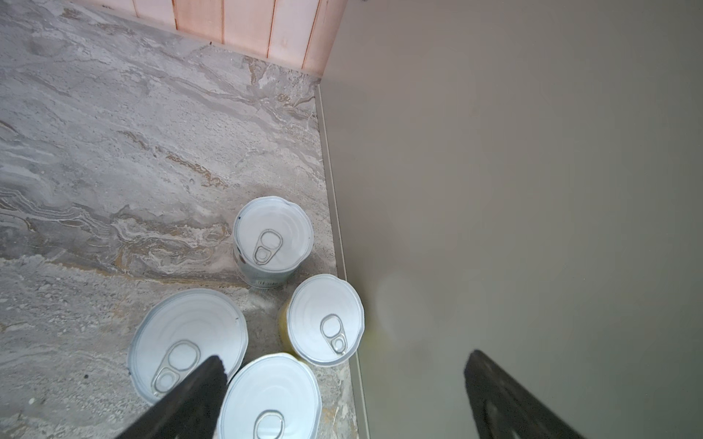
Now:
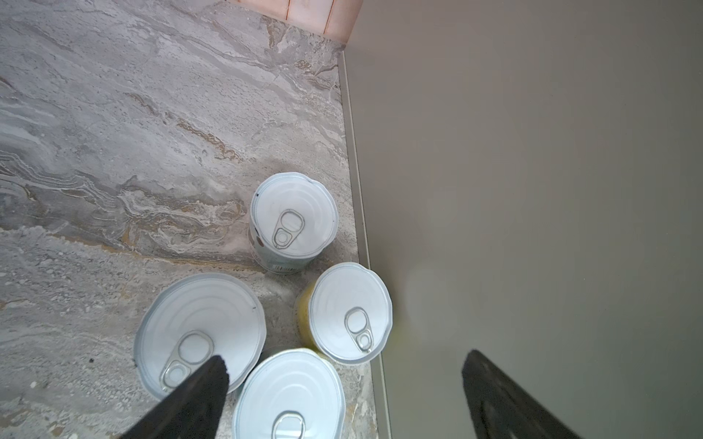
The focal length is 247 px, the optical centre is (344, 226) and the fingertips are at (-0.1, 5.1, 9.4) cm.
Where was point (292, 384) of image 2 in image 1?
[272, 385]
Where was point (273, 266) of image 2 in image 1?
[256, 282]
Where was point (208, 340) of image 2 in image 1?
[195, 348]
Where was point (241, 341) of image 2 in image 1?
[225, 349]
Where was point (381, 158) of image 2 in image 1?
[352, 179]
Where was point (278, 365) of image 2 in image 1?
[259, 369]
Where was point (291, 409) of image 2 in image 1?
[271, 408]
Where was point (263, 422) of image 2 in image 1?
[246, 421]
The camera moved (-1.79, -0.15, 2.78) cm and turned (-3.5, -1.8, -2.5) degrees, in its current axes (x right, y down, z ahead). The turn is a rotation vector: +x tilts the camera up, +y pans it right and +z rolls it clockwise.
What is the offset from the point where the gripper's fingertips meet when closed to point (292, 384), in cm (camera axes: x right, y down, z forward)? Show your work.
Same point in image 1: (272, 385)
Lens distortion: small
Without the rotation = (272, 385) rotated by (3.5, 1.8, 2.5) degrees = (277, 360)
Shift in y = 360 - 384 = -24 px
Pixels from centre = 360 - 226 = 134 px
Depth = (focal length * move down - pixels from centre * move ahead) / shift = (247 * (-0.15) - 134 * 2.78) / (-24) = (-37.05 - 372.52) / (-24) = -409.57 / (-24) = 17.1 cm
Right of the camera ≈ -3.6 cm
Down from the camera ≈ 10.2 cm
Offset = (right, down, depth) - fingertips = (-3.6, 10.2, 17.1) - (-0.1, 5.1, 9.4) = (-3.5, 5.1, 7.7) cm
Between the fingers? no
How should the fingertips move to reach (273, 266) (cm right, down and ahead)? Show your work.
Same point in image 1: (256, 282)
Lens distortion: small
Without the rotation = (256, 282) rotated by (3.5, 1.8, 2.5) degrees = (264, 262)
Shift in x = 264 - 273 = -9 px, too small to triangulate
Depth ≈ 23.0 cm
Right of the camera ≈ -6.6 cm
Down from the camera ≈ 3.5 cm
Offset = (right, down, depth) - fingertips = (-6.6, 3.5, 23.0) - (-0.1, 5.1, 9.4) = (-6.5, -1.6, 13.6) cm
Between the fingers? no
